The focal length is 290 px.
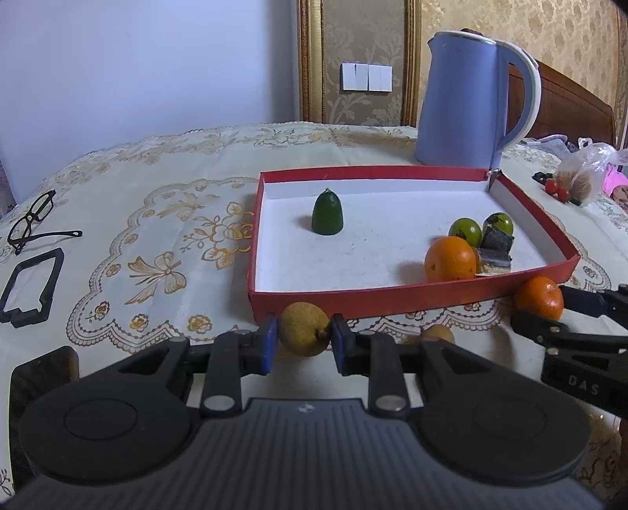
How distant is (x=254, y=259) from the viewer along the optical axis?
0.688ft

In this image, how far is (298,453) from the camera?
0.155ft

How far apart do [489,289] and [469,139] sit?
0.276 metres

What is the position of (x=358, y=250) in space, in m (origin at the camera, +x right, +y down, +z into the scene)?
(0.048, 0.002, 0.259)

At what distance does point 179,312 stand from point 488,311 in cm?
24.2

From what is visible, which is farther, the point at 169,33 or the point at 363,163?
the point at 169,33

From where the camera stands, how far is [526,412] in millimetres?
46

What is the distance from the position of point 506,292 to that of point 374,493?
225mm

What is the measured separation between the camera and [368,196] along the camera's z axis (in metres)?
0.333

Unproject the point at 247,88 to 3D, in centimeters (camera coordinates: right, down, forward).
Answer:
(-18.3, -51.1, 82.3)

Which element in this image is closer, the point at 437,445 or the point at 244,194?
the point at 437,445

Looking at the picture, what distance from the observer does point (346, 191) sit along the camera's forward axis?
1.104 ft

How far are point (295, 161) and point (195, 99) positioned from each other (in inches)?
23.92

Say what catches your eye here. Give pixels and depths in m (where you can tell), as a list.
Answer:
- blue kettle (471,98): 0.329 m
- green cone-shaped fruit (328,214): 0.267 m
- plastic bag (585,173)
- small yellow-brown fruit (304,330): 0.131 m

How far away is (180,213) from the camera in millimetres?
318

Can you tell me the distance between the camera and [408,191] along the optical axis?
0.342 meters

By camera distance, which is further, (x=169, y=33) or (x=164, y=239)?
(x=169, y=33)

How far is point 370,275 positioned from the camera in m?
0.233
